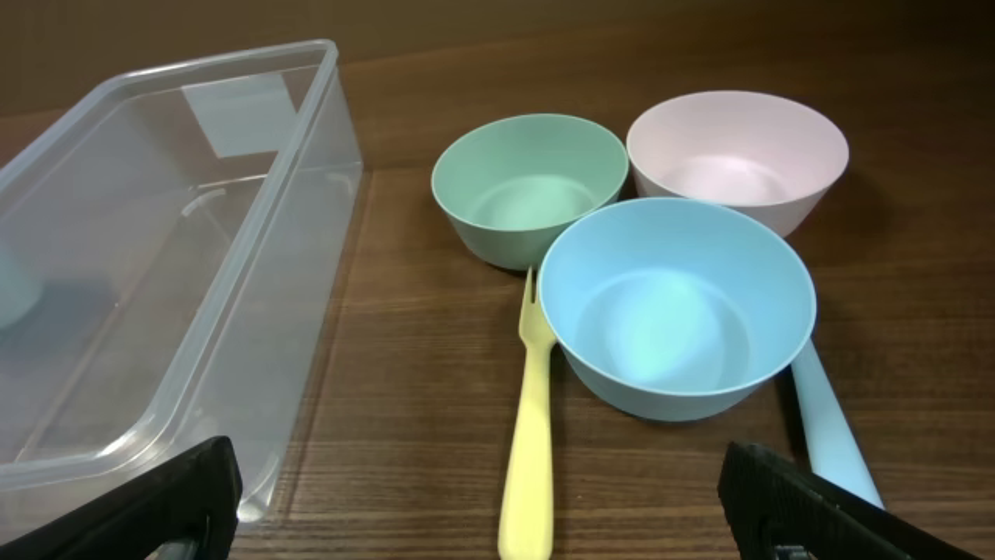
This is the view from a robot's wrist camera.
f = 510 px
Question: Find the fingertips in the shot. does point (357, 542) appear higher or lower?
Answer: lower

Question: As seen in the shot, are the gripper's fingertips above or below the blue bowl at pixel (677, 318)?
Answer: below

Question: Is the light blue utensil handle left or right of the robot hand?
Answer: right

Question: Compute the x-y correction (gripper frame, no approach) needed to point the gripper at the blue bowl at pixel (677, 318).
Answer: 9.7 centimeters right, 6.0 centimeters down

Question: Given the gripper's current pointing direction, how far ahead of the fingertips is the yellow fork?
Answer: around 11.2 centimeters

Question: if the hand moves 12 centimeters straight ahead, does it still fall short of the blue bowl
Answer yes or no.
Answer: yes

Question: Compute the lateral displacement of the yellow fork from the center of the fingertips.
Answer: 1.7 centimeters right

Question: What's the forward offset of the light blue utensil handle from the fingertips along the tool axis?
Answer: around 9.2 centimeters

